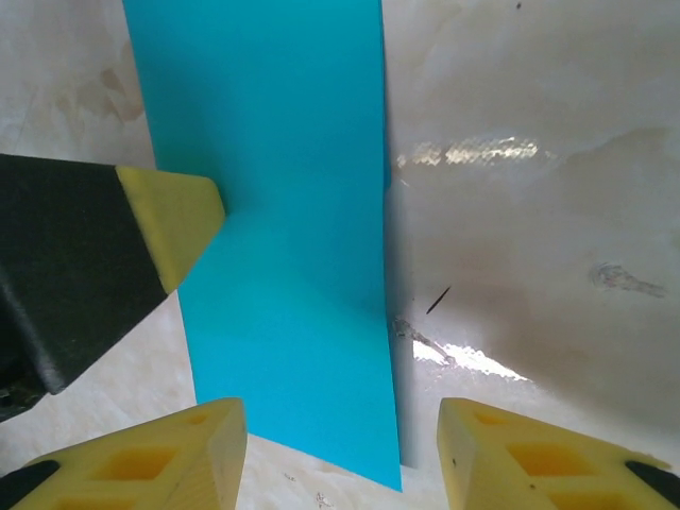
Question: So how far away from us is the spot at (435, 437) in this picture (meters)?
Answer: 0.122 m.

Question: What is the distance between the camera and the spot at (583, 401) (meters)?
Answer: 0.098 m.

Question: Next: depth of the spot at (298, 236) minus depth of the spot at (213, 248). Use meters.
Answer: -0.020 m.

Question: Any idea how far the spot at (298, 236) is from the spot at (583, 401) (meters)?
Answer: 0.088 m.

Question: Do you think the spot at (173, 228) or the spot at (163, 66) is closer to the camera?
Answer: The spot at (173, 228).

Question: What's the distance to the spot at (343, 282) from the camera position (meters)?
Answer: 0.126 m.

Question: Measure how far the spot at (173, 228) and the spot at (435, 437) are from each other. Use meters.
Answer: 0.095 m.

